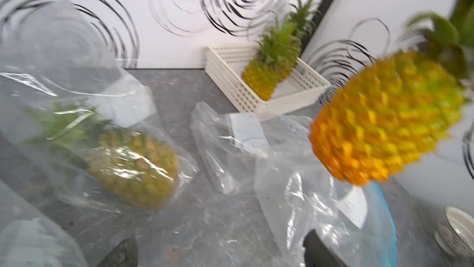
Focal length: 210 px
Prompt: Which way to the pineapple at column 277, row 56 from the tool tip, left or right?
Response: right

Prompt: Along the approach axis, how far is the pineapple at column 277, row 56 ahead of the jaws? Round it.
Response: 43 cm

